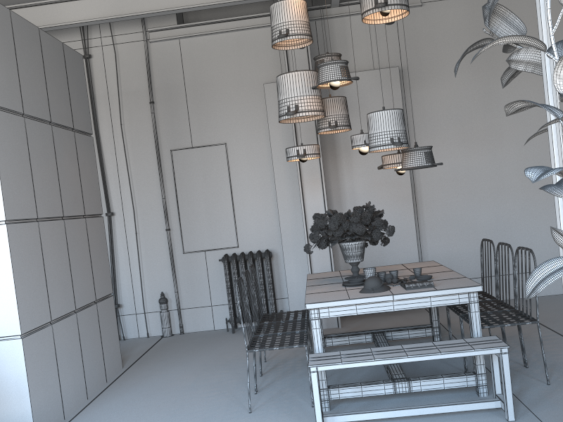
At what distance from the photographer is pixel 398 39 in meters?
7.79

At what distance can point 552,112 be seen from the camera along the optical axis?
1.33 meters

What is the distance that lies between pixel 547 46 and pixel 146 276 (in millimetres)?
6925

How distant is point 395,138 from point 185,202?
12.8 ft

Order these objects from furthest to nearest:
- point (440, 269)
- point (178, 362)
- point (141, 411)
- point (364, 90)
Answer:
1. point (364, 90)
2. point (178, 362)
3. point (440, 269)
4. point (141, 411)

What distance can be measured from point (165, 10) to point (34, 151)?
2978mm

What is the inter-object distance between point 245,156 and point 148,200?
1379 mm

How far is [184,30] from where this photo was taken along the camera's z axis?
790 cm

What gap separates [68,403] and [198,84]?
436 cm

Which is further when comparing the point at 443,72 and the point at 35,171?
the point at 443,72

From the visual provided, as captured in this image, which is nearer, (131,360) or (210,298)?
(131,360)

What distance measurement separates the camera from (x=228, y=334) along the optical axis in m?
7.59

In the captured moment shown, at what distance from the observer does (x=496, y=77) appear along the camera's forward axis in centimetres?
774

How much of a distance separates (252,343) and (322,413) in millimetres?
921

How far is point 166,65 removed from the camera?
313 inches

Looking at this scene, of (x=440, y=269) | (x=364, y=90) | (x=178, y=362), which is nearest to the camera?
(x=440, y=269)

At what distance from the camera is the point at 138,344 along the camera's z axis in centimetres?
761

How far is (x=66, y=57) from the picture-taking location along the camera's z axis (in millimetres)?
5938

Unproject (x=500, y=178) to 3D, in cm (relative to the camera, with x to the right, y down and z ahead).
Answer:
(271, -39, 776)

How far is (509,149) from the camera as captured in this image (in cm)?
774

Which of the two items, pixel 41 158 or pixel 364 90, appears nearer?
pixel 41 158

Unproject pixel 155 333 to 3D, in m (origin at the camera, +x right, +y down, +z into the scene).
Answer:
(-1.63, 1.59, 8.01)

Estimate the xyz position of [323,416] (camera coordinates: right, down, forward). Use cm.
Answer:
(27, 134, 405)
